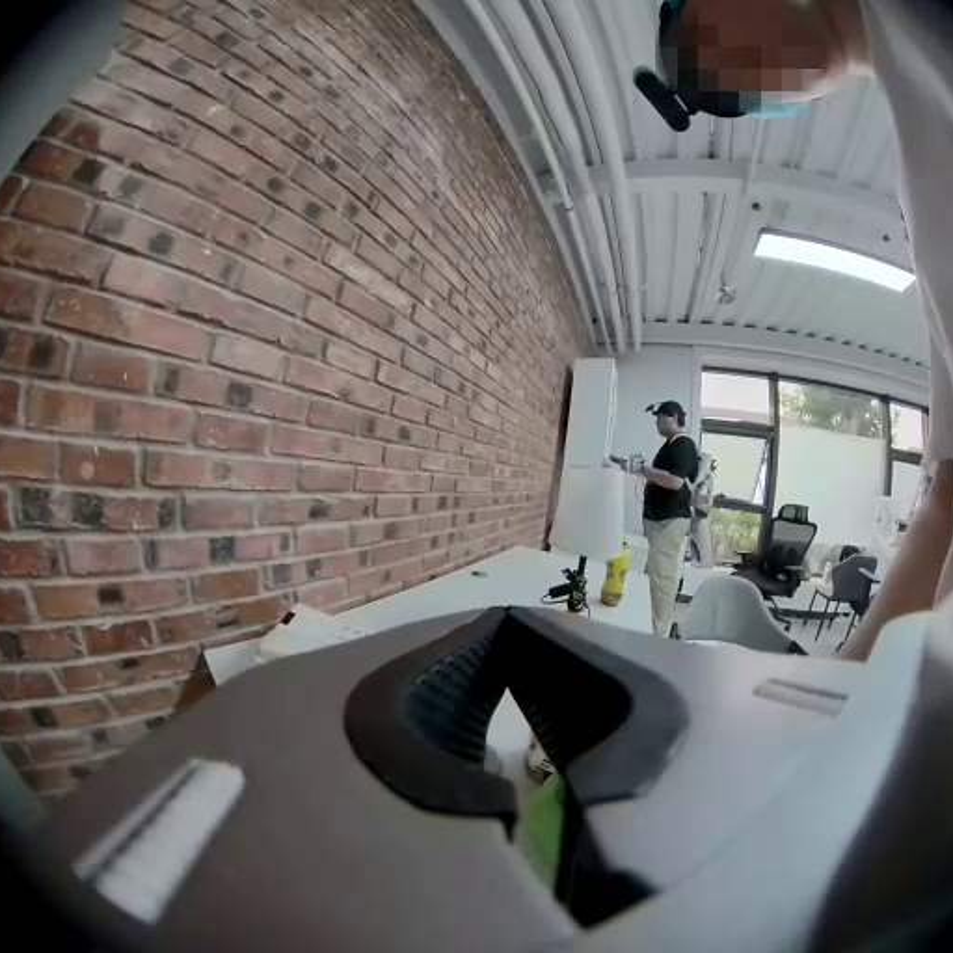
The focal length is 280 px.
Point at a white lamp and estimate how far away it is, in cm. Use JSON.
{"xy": [590, 514], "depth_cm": 53.7}
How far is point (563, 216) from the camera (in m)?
1.30
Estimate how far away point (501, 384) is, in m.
1.07
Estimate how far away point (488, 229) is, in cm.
81.6
